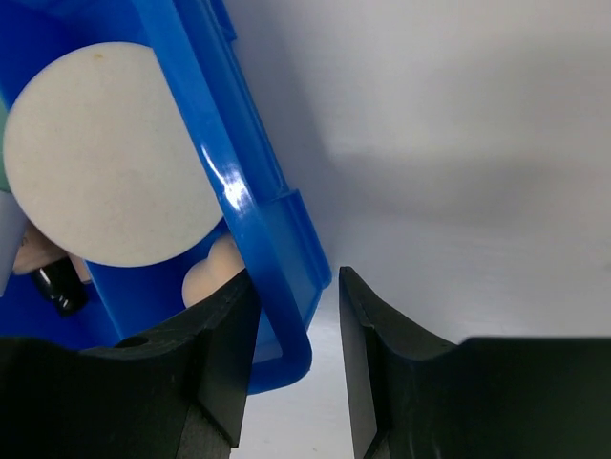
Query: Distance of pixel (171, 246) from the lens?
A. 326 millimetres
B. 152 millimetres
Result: B. 152 millimetres
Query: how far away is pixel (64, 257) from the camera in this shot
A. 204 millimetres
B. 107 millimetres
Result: A. 204 millimetres
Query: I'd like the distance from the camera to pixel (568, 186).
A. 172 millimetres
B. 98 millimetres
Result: A. 172 millimetres
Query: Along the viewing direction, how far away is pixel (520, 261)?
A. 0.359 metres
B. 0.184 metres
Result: B. 0.184 metres
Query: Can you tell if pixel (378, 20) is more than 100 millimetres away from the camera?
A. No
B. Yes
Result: B. Yes
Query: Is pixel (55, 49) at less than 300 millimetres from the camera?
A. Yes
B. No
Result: A. Yes
